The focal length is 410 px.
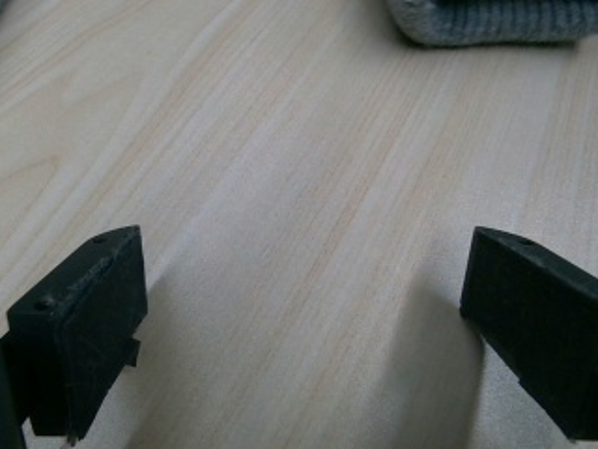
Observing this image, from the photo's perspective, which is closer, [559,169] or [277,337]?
[277,337]

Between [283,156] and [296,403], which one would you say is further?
[283,156]

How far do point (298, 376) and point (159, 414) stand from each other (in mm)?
33

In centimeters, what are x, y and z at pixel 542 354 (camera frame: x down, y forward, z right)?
(2.3, 7.4, 4.3)

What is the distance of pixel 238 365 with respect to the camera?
0.321ft

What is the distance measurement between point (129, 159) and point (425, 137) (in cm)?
9.4

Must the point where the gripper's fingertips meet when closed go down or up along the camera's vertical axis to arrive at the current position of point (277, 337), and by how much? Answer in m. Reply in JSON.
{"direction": "down", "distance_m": 0.021}

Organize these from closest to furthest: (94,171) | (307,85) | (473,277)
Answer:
(473,277) → (94,171) → (307,85)

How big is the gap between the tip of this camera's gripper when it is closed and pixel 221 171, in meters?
0.036

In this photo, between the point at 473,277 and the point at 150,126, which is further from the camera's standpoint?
the point at 150,126

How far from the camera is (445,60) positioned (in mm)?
151

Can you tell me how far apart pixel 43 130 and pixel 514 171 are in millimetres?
151

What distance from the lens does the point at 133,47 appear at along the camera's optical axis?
146 mm

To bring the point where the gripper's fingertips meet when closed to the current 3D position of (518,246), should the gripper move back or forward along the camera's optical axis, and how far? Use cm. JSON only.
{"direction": "back", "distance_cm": 3.2}

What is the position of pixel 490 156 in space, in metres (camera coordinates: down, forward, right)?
(-0.022, 0.133, 0.060)

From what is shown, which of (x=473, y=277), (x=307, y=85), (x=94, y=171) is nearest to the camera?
(x=473, y=277)

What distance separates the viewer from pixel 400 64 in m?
0.149

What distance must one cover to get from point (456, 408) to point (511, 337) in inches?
1.07

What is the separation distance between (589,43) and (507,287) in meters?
0.132

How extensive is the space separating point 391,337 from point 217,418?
0.046 meters

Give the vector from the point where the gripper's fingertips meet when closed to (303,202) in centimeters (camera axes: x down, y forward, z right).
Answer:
(-1.4, 0.6, 0.0)

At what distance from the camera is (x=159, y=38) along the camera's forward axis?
149 mm

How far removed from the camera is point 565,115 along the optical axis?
143mm

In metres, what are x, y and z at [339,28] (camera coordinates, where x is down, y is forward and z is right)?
(-0.075, 0.156, 0.015)

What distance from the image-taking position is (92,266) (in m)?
0.068

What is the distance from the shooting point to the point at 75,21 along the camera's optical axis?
151mm

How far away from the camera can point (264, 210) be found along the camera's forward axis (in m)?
0.118
